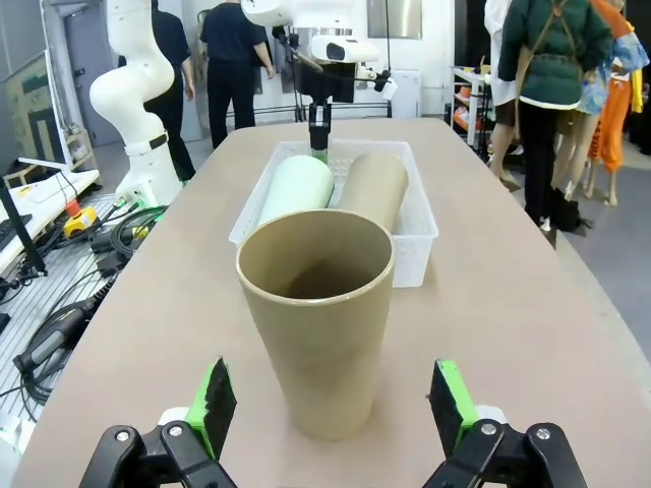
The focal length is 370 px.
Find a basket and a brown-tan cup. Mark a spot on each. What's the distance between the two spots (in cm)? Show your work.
Basket: pixel (412, 254), depth ≈ 36.2 cm
Brown-tan cup: pixel (315, 268), depth ≈ 25.0 cm
Gap across the image ≈ 9.3 cm
Depth gap = 36.2 - 25.0 = 11.2 cm
Total distance = √(gap across the image² + depth gap²) = √(9.3² + 11.2²) = 14.6 cm
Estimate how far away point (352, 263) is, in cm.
24.1
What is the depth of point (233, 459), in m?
0.251
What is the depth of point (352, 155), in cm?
57.7
